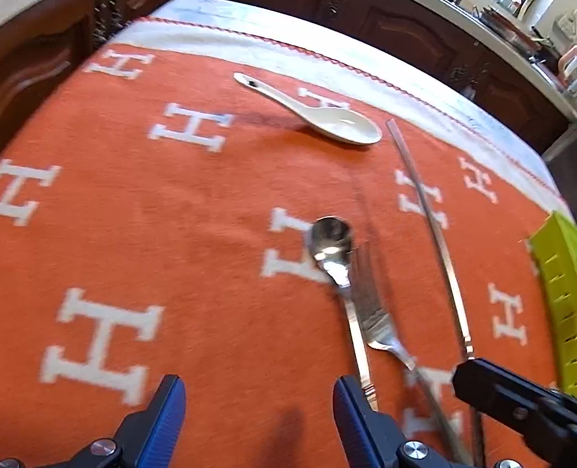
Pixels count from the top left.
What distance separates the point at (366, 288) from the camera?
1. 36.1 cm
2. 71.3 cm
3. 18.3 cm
3
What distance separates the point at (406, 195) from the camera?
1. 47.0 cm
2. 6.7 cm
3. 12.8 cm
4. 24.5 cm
4
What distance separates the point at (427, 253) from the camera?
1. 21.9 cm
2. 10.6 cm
1
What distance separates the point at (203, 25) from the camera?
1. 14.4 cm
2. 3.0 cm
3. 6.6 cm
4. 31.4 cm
4
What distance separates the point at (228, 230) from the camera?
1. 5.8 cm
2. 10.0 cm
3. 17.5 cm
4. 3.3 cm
3
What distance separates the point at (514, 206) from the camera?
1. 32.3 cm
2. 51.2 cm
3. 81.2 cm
1
